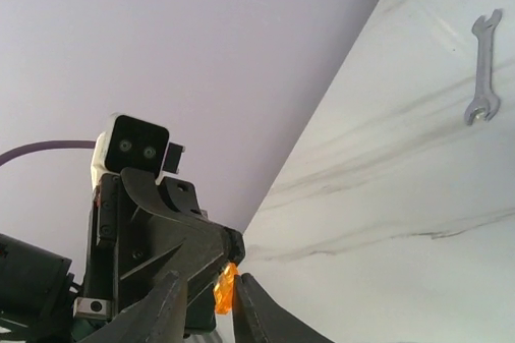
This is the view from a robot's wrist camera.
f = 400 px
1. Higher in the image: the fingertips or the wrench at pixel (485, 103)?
the wrench at pixel (485, 103)
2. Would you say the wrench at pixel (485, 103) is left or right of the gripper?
right
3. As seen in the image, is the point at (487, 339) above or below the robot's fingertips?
below
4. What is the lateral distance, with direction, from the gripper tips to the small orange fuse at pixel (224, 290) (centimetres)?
right 1
